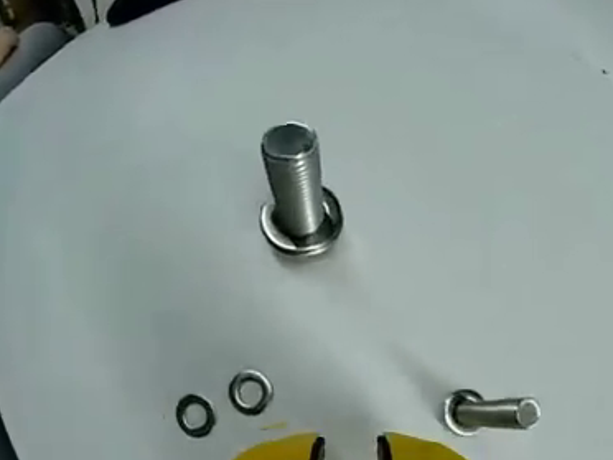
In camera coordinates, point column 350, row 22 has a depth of 26.8 centimetres.
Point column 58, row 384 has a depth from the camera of 14.1 centimetres.
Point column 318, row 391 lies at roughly 13.4 centimetres from the camera.
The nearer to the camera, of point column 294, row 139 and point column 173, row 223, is point column 294, row 139.
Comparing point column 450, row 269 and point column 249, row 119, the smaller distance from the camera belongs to point column 450, row 269.
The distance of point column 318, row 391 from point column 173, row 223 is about 11.4 centimetres.
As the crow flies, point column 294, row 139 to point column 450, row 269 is 9.7 centimetres.
